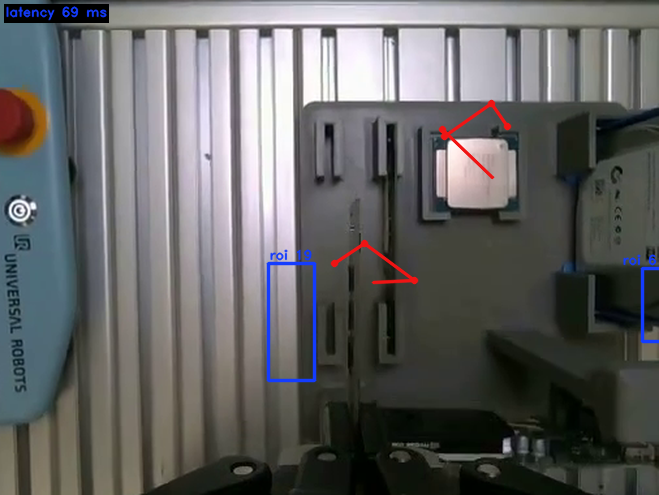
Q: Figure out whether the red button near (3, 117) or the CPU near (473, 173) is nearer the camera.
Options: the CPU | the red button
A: the red button
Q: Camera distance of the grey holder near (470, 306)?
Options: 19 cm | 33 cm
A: 33 cm
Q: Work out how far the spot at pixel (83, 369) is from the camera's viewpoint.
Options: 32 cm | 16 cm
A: 32 cm
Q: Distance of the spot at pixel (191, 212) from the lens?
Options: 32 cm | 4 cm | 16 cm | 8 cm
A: 32 cm
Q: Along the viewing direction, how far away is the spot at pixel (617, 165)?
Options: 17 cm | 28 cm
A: 28 cm
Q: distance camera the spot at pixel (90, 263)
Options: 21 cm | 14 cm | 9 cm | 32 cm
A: 32 cm
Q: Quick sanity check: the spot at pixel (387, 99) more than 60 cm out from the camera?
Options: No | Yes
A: No
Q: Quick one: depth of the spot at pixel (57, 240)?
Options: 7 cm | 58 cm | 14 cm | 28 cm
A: 28 cm
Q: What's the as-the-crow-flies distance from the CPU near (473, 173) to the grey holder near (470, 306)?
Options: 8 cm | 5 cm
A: 8 cm
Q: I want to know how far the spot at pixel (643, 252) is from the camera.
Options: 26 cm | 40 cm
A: 26 cm
